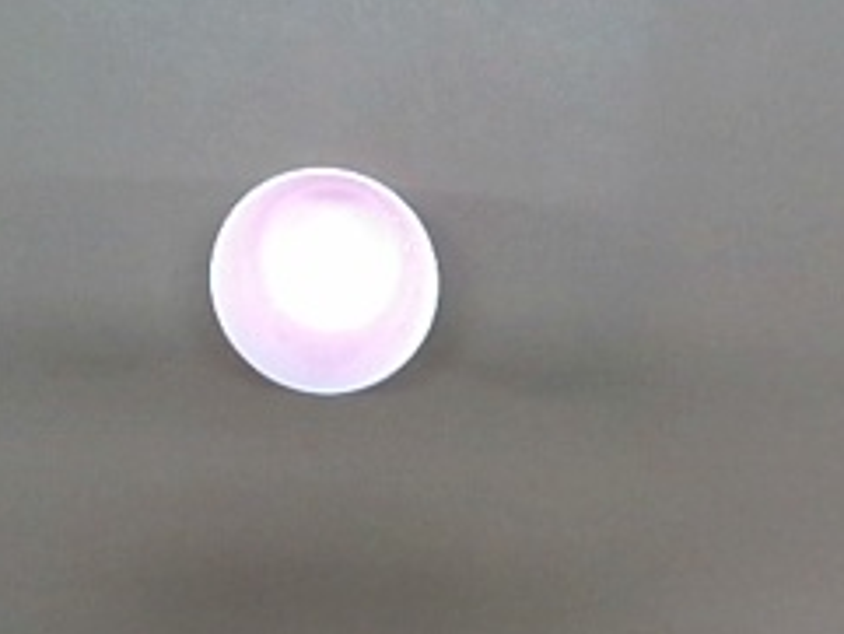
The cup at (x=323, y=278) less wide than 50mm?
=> No
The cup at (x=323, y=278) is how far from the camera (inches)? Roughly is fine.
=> Roughly 19in from the viewpoint.
